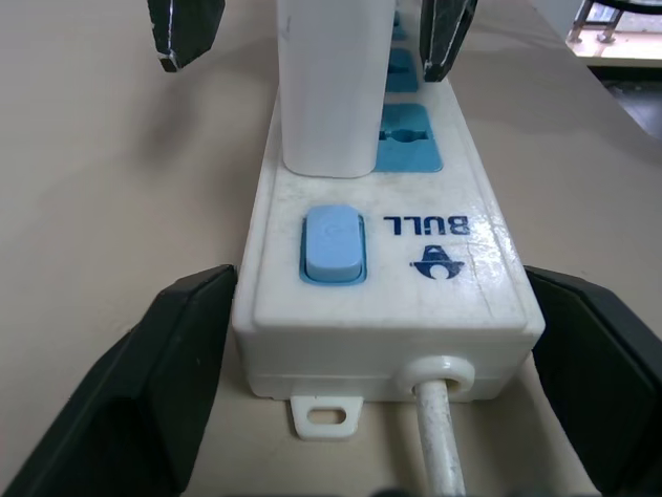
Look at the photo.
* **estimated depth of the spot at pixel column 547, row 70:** 21.2 cm.
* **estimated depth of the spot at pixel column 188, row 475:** 7.0 cm.
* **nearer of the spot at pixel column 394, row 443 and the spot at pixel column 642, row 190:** The spot at pixel column 394, row 443.
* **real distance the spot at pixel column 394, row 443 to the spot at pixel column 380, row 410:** 0.8 cm.
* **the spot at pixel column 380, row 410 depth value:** 9.5 cm.
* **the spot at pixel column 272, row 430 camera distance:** 9.1 cm.
